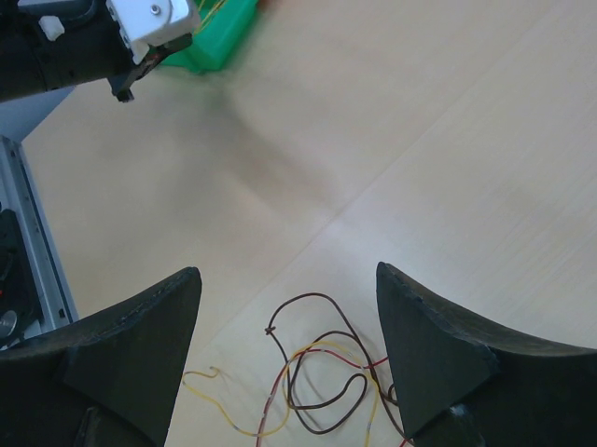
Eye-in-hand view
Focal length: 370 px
<question>How much distance separates the camera from point column 135, row 340, in metres?</question>
<answer>0.091</answer>
<question>How much distance separates the camera from point column 320, row 240, in metres?</question>
<answer>0.296</answer>
<question>Judging by depth only, is point column 399, row 22 nearer to the viewer than point column 489, row 212? (yes/no)</question>
<answer>No.</answer>
<question>Point column 257, row 206 or point column 412, row 365, which one's closer?</question>
<answer>point column 412, row 365</answer>
<question>distance camera point column 258, row 73
(in metres)</question>
<answer>0.408</answer>
<question>Straight-line distance, point column 412, row 365 to point column 320, row 240, in metres?</question>
<answer>0.196</answer>
